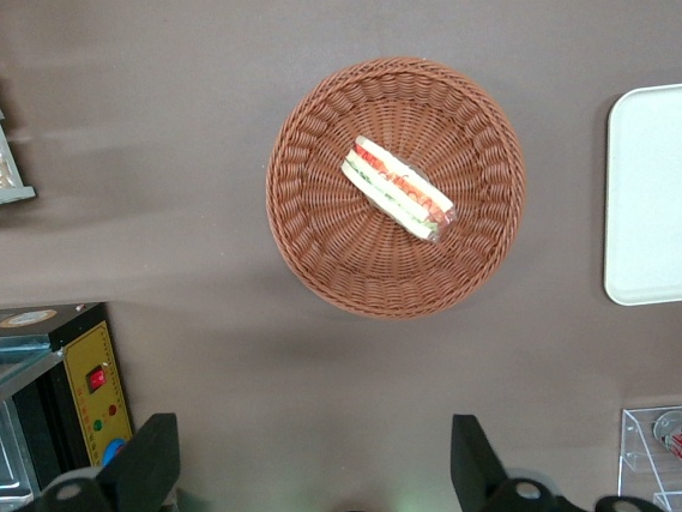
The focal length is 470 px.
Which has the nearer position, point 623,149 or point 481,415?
point 623,149

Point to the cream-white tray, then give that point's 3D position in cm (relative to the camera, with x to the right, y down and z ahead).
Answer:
(674, 194), at (41.2, -7.5, 56.3)

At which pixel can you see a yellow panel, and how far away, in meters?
(92, 387), 0.583 meters

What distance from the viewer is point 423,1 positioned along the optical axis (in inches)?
20.99

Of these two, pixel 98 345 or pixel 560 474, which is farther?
pixel 560 474

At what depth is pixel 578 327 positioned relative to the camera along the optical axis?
60.8 centimetres

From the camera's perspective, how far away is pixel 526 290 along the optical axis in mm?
600

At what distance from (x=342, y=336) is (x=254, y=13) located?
40.9 centimetres

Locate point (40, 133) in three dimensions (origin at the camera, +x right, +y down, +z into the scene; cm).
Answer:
(-37.3, -15.1, 58.9)

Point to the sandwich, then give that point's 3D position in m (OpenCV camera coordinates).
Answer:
[398,188], at (0.060, -0.069, 0.486)

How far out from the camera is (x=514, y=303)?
0.605 m

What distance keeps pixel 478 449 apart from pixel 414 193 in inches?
14.71

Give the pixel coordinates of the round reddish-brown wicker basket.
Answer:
(315, 218)

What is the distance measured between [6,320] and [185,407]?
24.8 cm

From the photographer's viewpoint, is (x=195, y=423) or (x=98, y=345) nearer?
(x=98, y=345)

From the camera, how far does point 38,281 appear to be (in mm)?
632

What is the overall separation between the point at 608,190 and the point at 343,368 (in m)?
0.409

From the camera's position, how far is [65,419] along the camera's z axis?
0.534 metres

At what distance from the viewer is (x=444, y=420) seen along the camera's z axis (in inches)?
25.49

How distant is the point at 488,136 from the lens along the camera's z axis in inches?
20.56

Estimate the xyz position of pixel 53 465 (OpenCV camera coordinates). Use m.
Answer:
(-0.336, 0.245, 0.540)
